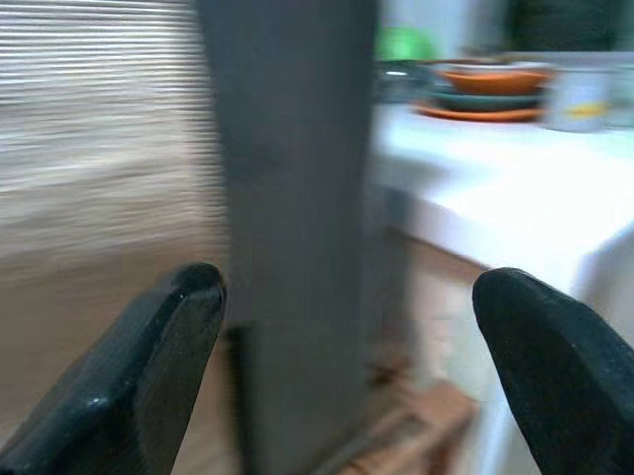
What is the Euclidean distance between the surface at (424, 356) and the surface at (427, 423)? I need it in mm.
64
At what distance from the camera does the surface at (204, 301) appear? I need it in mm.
87
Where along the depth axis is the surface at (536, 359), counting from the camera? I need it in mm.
75
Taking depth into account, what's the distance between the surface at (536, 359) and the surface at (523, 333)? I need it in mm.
6
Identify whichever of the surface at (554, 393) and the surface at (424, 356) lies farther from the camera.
surface at (424, 356)
